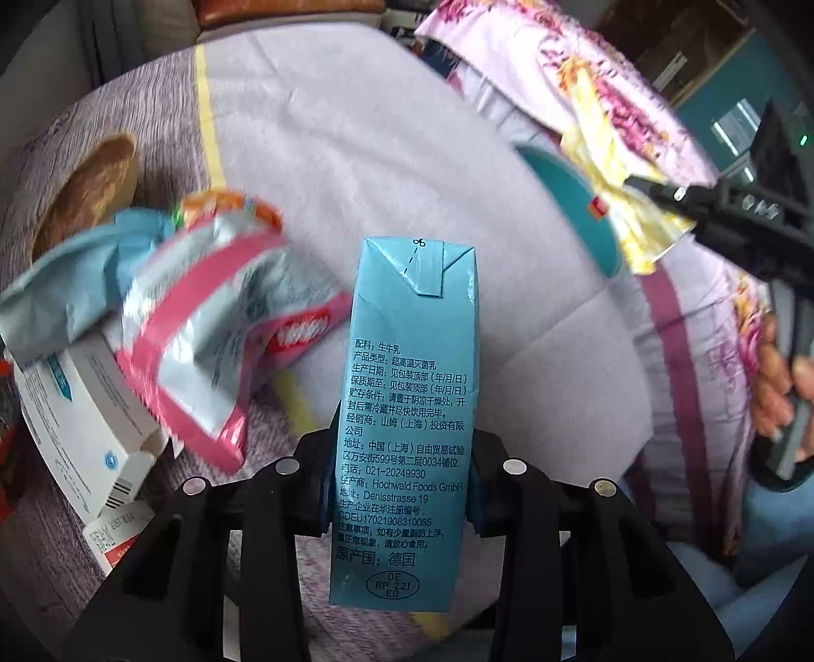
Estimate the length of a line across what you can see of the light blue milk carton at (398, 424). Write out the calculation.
Actual span ~ 3.8 cm
Edge pixels: (339, 419), (473, 431)
Apparent span = sqrt((473 - 339)**2 + (431 - 419)**2) = 135 px
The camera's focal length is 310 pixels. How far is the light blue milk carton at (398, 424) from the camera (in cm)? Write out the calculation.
Depth = focal length * actual span / apparent span = 310 * 3.8 / 135 = 8.7 cm
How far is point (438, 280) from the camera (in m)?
0.094
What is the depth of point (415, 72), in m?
0.256
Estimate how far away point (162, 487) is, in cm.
10.4
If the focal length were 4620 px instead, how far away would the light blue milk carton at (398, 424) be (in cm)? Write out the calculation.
Depth = focal length * actual span / apparent span = 4620 * 3.8 / 135 = 130.0 cm
